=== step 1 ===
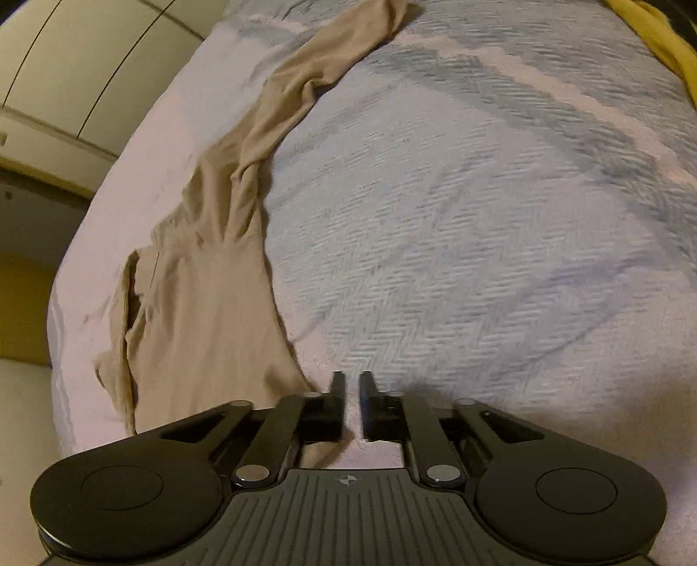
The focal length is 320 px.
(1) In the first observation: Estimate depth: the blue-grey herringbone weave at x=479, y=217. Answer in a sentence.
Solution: By my estimate, the blue-grey herringbone weave at x=479, y=217 is 20.9cm from the camera.
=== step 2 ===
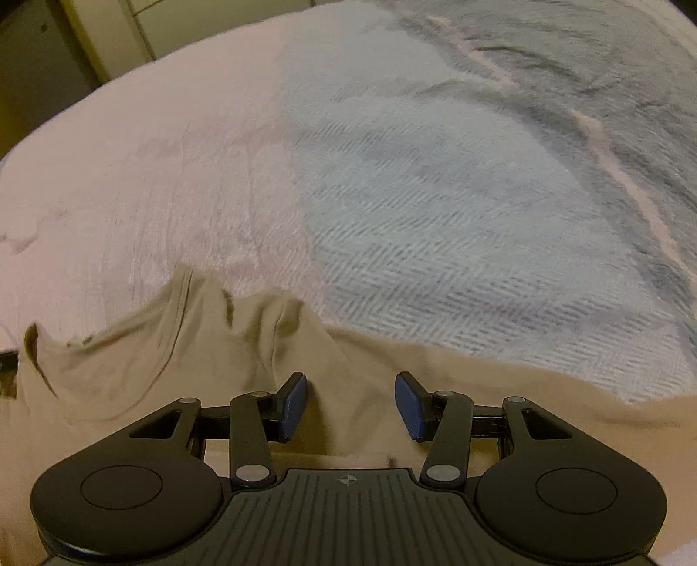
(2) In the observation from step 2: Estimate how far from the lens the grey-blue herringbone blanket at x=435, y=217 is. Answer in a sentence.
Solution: Seen from the camera, the grey-blue herringbone blanket at x=435, y=217 lies at a depth of 19.4cm.
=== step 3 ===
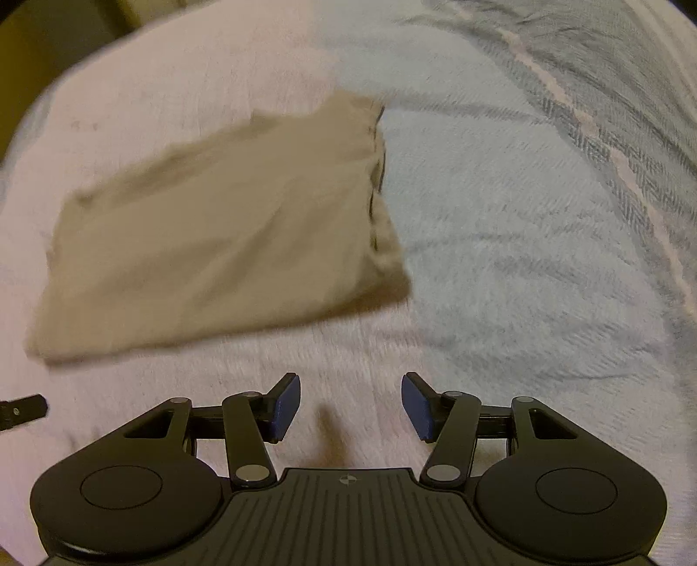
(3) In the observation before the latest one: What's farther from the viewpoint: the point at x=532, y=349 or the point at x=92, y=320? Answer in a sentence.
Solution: Of the point at x=532, y=349 and the point at x=92, y=320, the one with the larger depth is the point at x=92, y=320.
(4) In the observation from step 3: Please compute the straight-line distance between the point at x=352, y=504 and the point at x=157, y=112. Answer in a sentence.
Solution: The distance of the point at x=352, y=504 from the point at x=157, y=112 is about 50.6cm.
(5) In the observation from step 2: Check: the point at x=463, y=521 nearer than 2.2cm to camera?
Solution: no
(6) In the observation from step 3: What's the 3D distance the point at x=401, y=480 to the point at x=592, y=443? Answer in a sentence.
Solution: A straight line from the point at x=401, y=480 to the point at x=592, y=443 would be 4.7cm long.
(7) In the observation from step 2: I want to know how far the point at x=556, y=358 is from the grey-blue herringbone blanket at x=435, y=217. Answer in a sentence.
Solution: The 3D distance between the point at x=556, y=358 and the grey-blue herringbone blanket at x=435, y=217 comes to 11.2cm.
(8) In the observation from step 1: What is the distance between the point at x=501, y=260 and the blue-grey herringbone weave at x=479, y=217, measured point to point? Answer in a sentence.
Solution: The estimated distance from the blue-grey herringbone weave at x=479, y=217 to the point at x=501, y=260 is 3.5cm.
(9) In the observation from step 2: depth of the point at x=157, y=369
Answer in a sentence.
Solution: The range from the camera to the point at x=157, y=369 is 16.9cm.
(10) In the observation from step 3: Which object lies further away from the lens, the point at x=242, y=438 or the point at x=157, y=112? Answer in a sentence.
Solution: Of the point at x=242, y=438 and the point at x=157, y=112, the more remote from the camera is the point at x=157, y=112.
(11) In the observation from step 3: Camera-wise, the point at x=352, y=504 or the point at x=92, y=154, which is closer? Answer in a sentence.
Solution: Depth-wise, of the point at x=352, y=504 and the point at x=92, y=154, the nearer is the point at x=352, y=504.
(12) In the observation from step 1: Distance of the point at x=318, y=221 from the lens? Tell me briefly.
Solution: The depth of the point at x=318, y=221 is 29.3cm.
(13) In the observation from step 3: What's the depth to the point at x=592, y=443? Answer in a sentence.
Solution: Relative to the camera, the point at x=592, y=443 sits at a depth of 5.5cm.
